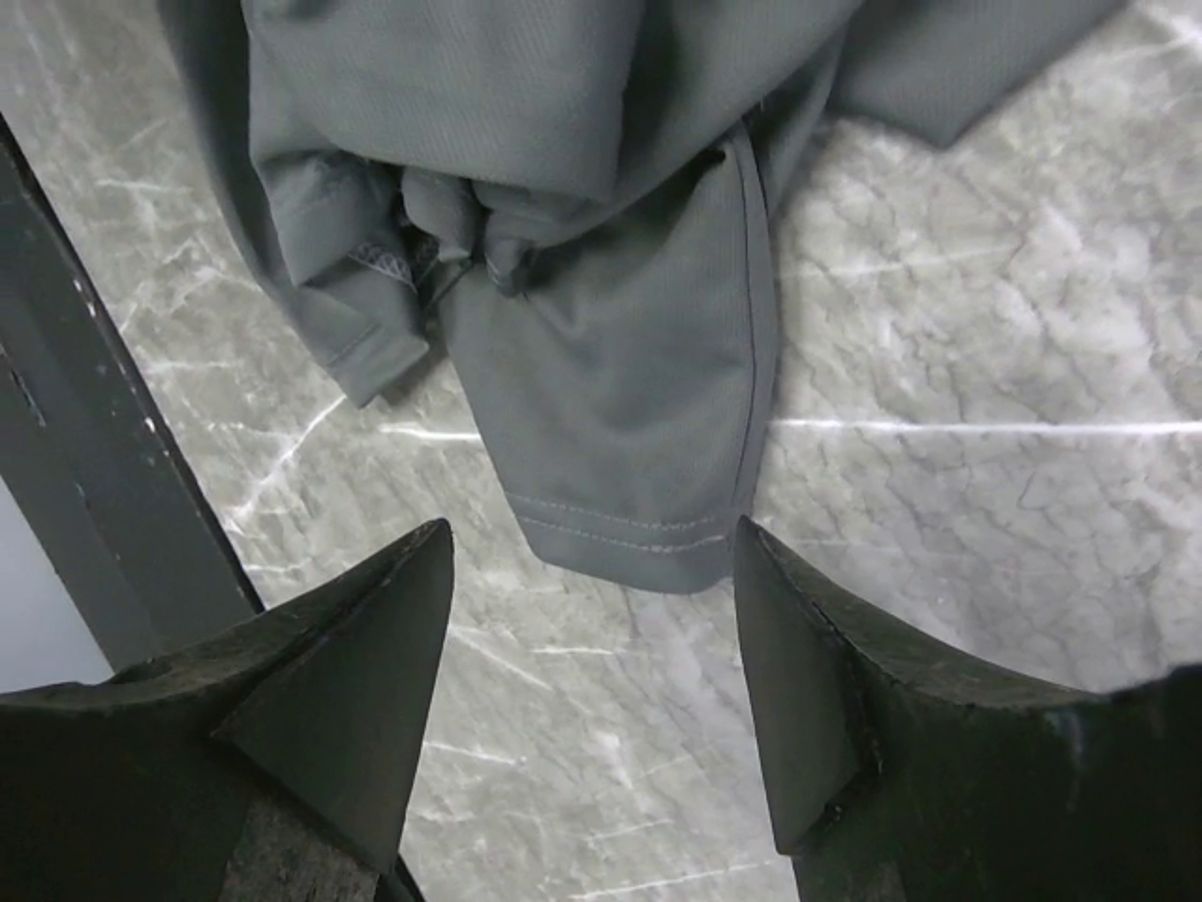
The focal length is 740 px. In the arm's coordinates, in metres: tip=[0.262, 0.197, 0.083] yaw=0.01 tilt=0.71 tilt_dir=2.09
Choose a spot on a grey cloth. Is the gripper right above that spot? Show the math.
Grey cloth: at (590, 158)
Going straight down, the gripper lands at: (695, 452)
Gap right in the image ≈ -0.010 m
Gap up in the image ≈ 0.074 m
Image right, in the arm's axes = (cos(yaw), sin(yaw)) = (cos(0.01), sin(0.01)) = (1.000, 0.010)
Image up, in the arm's axes = (-sin(yaw), cos(yaw)) = (-0.010, 1.000)
Move = gap right × image right + gap up × image up = -0.010 × (1.000, 0.010) + 0.074 × (-0.010, 1.000) = (-0.011, 0.074) m
Target = tip + move = (0.262, 0.197) + (-0.011, 0.074) = (0.251, 0.271) m
Distance to move = √((-0.011)² + 0.074²) = 0.075 m
Lined up (within 0.02 m)? 0.075 ≥ 0.02, so no
